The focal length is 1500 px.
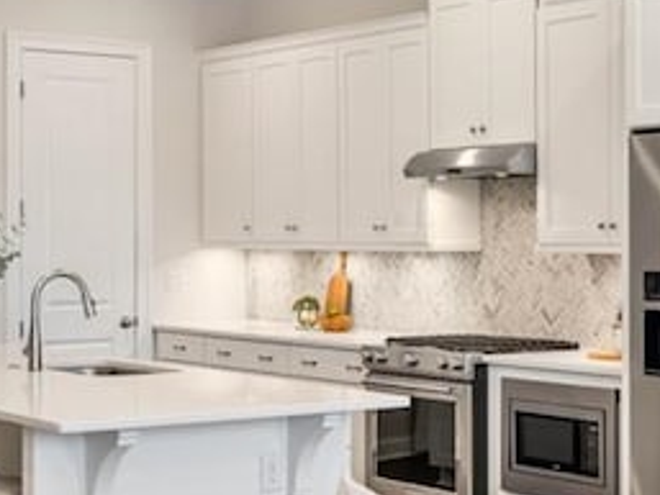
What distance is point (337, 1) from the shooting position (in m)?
8.03

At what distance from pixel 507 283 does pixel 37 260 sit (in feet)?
8.62

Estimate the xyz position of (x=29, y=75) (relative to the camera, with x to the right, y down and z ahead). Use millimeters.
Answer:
(-1598, -916, 8021)

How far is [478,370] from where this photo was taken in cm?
612

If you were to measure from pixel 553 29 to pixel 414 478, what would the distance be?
2.00 meters

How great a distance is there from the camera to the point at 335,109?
24.7 feet

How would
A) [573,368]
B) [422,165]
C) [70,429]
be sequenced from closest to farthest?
1. [70,429]
2. [573,368]
3. [422,165]

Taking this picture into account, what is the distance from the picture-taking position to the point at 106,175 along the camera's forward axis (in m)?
8.29

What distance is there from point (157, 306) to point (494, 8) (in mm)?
2953

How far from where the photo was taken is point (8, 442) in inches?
211

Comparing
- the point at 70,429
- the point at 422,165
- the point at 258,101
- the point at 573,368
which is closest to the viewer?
the point at 70,429

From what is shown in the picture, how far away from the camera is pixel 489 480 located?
616cm

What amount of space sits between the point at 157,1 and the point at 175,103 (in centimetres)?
58

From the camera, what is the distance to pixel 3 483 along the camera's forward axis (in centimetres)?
479

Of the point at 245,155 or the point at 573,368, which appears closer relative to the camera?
the point at 573,368

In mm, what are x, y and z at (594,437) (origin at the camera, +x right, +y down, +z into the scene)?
(998, 716, 5673)

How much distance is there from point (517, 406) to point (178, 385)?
5.02ft

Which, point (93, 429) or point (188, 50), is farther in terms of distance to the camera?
point (188, 50)

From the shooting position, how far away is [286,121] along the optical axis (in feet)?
25.9

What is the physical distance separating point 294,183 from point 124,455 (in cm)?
351

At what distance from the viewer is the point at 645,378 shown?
211 inches

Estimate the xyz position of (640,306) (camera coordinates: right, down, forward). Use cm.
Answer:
(112, 21, 540)
